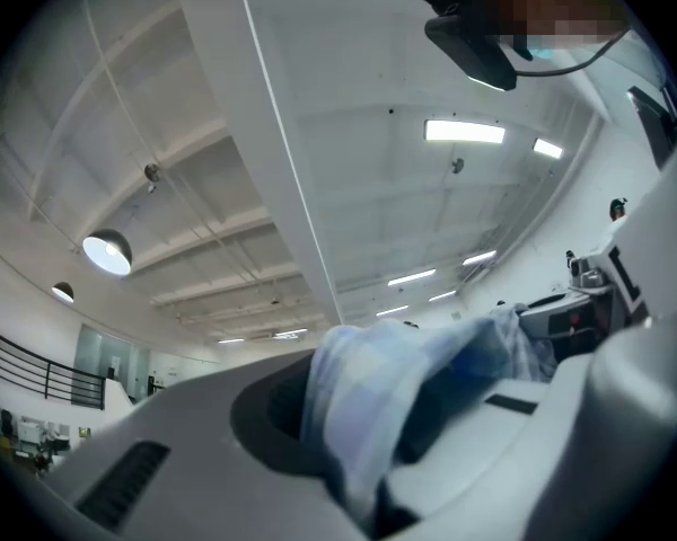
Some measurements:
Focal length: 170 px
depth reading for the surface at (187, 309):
4.45 meters
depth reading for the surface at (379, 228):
3.55 meters
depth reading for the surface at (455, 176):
2.69 meters
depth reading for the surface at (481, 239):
4.65 meters
